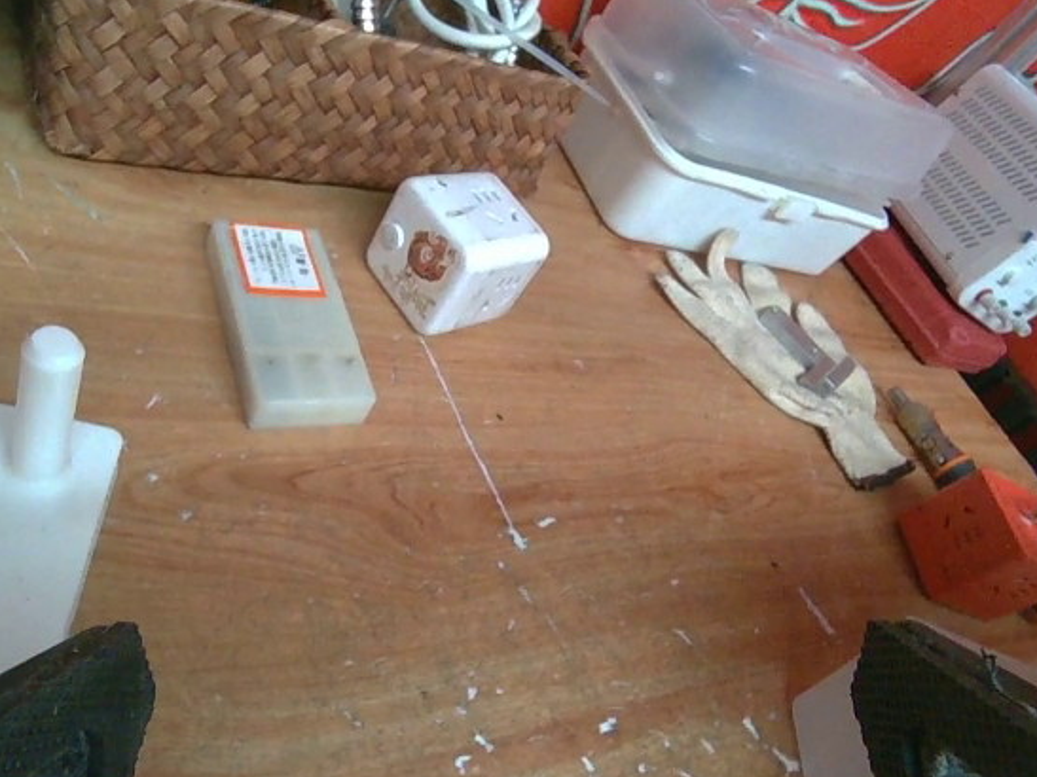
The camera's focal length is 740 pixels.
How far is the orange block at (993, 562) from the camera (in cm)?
42.1
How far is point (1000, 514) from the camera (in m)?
0.401
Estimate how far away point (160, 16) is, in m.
0.277
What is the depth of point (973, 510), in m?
0.416
